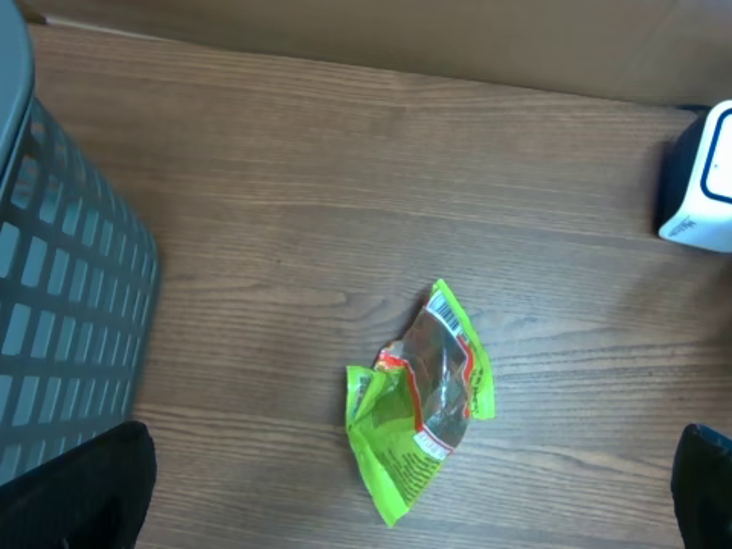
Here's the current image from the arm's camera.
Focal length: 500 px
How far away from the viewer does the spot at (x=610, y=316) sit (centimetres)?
47.1 centimetres.
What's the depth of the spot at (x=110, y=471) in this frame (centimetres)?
8.6 centimetres.
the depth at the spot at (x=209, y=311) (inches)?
19.2 inches.
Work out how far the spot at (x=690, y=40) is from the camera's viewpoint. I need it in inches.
17.3 inches.
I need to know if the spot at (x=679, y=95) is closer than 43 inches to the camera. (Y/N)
Y.
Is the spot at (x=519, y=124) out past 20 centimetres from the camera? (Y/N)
Y.
